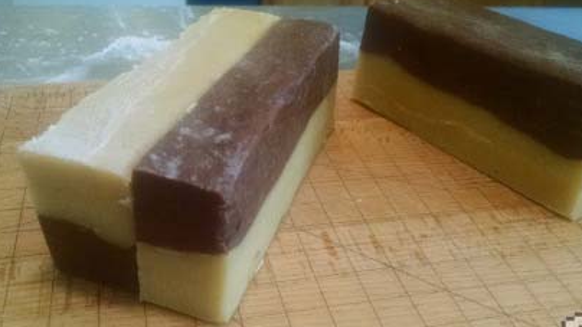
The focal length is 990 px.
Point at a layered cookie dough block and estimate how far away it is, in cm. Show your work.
Pixel: (186, 162)
Endpoints: (65, 271), (327, 26)
Size in the image = sqrt((327 - 65)**2 + (271 - 26)**2) = 359 px
Actual size ~ 12.5 cm
Depth = focal length * actual size / size in the image = 990 * 12.5 / 359 = 34.5 cm
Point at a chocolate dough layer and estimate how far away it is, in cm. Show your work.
Pixel: (234, 141)
Endpoints: (153, 242), (326, 26)
Size in the image = sqrt((326 - 153)**2 + (242 - 26)**2) = 277 px
Actual size ~ 9.6 cm
Depth = focal length * actual size / size in the image = 990 * 9.6 / 277 = 34.3 cm
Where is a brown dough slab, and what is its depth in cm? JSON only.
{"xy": [523, 74], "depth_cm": 40.6}
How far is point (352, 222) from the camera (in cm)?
39.4
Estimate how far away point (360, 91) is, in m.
0.474
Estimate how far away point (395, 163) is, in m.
0.431
